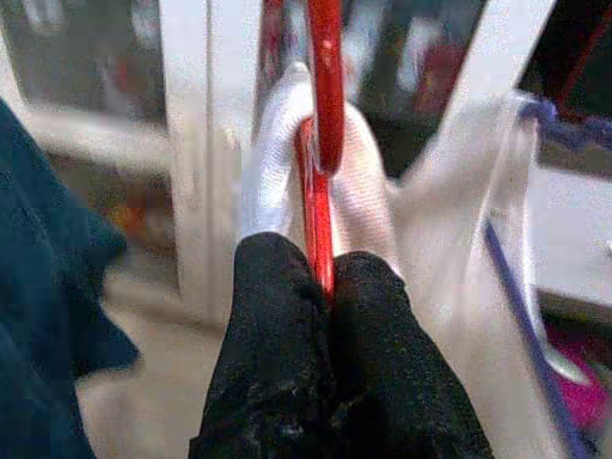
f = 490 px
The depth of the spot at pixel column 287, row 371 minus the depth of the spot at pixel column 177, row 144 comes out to -61 centimetres.
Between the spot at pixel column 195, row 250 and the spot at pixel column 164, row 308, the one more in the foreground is the spot at pixel column 195, row 250.
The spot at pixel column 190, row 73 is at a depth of 59 centimetres.
